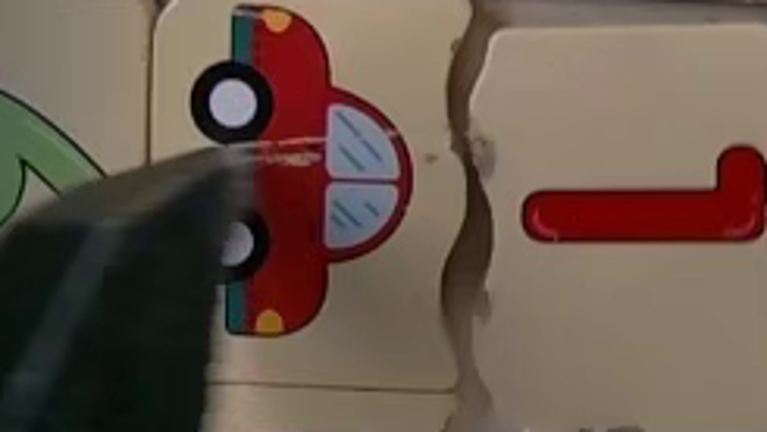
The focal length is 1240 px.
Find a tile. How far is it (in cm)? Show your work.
Pixel: (633, 145)
Edges: (629, 29), (635, 430)
Size in pixels = sqrt((635 - 629)^2 + (430 - 29)^2) = 401 px
Actual size: about 3.6 cm
Depth = focal length * actual size / size in pixels = 1240 * 3.6 / 401 = 11.1 cm
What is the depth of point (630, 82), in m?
0.11
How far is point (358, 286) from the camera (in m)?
0.11
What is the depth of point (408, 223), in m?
0.11
